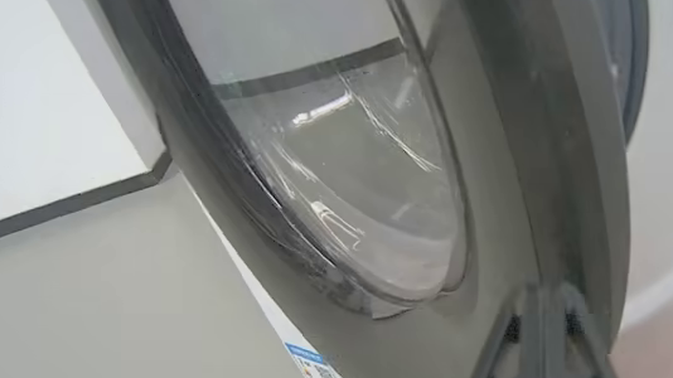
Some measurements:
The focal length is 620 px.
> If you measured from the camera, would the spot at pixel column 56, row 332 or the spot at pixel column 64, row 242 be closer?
It's the spot at pixel column 56, row 332.
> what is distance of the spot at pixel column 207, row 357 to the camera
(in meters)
It's about 0.98 metres away.
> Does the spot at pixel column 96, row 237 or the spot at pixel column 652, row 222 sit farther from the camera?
I'd go with the spot at pixel column 96, row 237.
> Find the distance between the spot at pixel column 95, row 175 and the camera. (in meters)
Around 1.62 metres.
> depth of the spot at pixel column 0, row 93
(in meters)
It's roughly 1.53 metres from the lens.
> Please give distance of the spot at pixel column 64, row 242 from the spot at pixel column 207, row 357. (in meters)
Straight line: 0.71 metres.
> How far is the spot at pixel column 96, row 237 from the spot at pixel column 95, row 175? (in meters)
It's about 0.17 metres.
